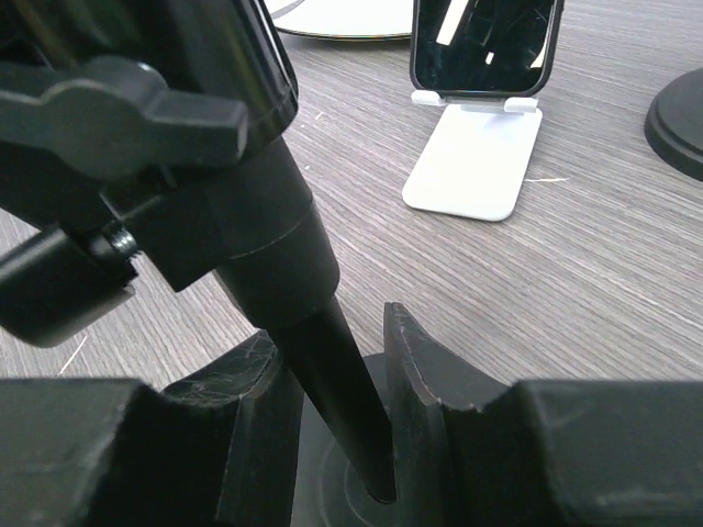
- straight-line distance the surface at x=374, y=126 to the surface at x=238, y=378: 27.9 cm
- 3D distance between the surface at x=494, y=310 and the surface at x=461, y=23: 15.0 cm
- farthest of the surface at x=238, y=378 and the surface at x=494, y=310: the surface at x=494, y=310
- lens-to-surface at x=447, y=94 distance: 23.8 cm
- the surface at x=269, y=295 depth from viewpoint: 8.2 cm
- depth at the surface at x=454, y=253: 23.5 cm
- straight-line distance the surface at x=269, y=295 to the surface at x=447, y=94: 19.8 cm
